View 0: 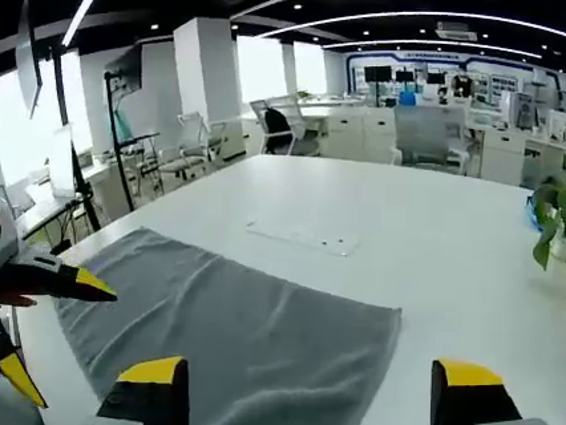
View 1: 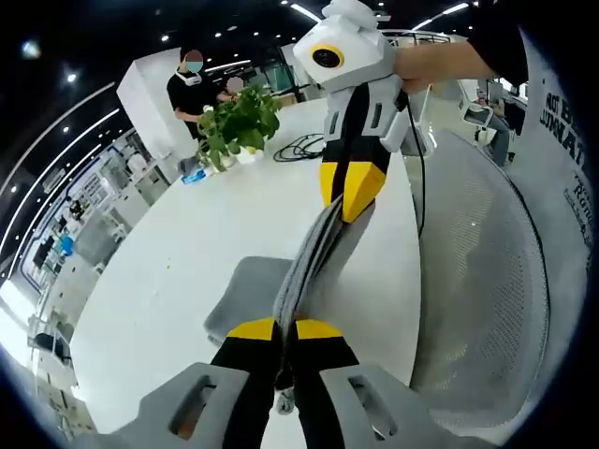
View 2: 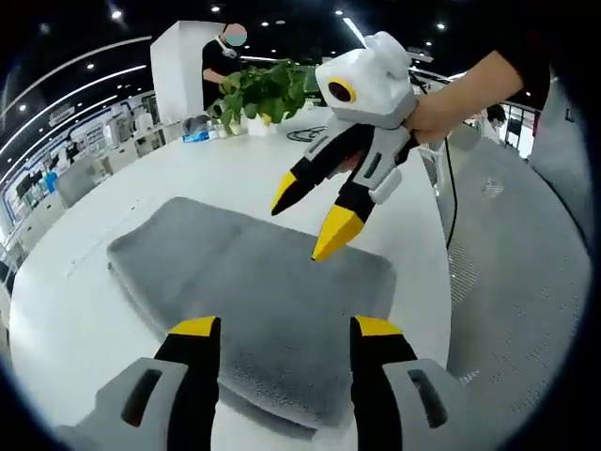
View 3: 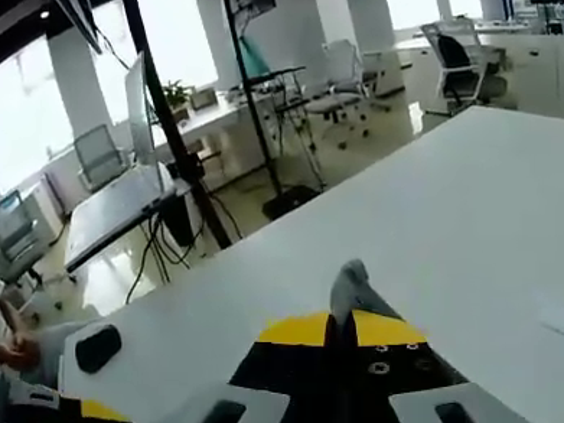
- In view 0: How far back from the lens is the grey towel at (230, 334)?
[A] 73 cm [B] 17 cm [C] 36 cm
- C
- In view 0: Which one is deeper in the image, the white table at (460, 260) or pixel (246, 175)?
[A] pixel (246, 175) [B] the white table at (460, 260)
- A
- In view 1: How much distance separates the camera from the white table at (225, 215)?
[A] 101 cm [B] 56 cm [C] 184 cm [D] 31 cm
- B
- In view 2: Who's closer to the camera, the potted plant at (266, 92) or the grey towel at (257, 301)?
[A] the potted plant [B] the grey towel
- B
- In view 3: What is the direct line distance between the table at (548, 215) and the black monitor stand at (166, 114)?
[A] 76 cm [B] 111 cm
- A
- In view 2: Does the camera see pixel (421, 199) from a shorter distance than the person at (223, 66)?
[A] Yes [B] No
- A
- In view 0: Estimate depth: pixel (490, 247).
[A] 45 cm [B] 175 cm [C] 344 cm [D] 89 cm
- A
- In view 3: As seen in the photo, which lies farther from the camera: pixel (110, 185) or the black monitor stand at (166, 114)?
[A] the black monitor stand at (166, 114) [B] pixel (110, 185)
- B
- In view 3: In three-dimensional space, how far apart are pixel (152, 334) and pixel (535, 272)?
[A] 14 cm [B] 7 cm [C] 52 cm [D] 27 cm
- C
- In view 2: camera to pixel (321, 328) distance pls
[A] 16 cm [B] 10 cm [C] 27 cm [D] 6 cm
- A
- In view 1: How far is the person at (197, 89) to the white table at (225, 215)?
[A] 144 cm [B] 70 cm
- A
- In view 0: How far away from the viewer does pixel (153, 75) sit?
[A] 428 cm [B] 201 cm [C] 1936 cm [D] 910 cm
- A
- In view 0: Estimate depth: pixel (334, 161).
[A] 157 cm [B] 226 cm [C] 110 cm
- C
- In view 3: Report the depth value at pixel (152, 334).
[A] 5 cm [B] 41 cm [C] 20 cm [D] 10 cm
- B
